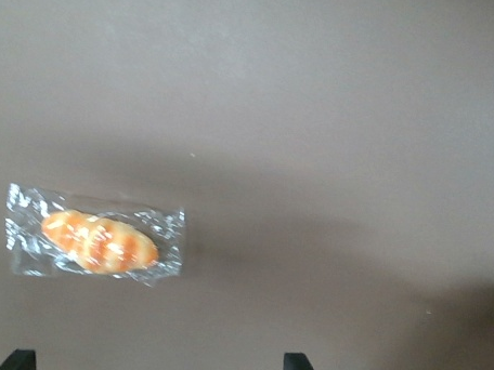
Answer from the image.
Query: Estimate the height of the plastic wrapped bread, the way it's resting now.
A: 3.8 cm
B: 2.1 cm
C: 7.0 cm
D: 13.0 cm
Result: A
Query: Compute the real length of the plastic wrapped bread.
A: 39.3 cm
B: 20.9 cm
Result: B
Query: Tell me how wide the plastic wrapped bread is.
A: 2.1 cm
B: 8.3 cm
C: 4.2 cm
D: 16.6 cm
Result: B
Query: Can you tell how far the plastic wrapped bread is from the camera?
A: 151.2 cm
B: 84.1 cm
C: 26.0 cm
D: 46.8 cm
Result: D
